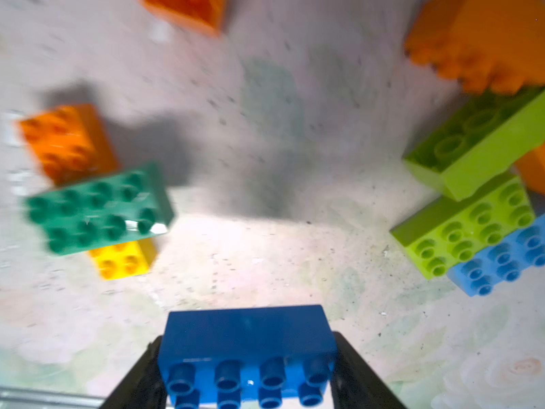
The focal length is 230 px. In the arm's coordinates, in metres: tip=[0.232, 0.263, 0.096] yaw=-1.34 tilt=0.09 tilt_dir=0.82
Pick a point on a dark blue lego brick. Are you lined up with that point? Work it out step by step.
Dark blue lego brick: at (245, 329)
Spot straight below the gripper: (244, 342)
Offset right in the picture ≈ 0.001 m
Offset up in the picture ≈ 0.012 m
Picture right, in the arm's axes = (cos(yaw), sin(yaw)) = (cos(-1.34), sin(-1.34)) = (0.229, -0.973)
Picture up, in the arm's axes = (-sin(yaw), cos(yaw)) = (0.973, 0.229)
Move = offset right × picture right + offset up × picture up = 0.001 × (0.229, -0.973) + 0.012 × (0.973, 0.229) = (0.012, 0.002) m
Target = tip + move = (0.232, 0.263) + (0.012, 0.002) = (0.244, 0.265) m
Length of the move = √(0.012² + 0.002²) = 0.012 m
Lined up (within 0.02 m)? 0.012 < 0.02, so yes
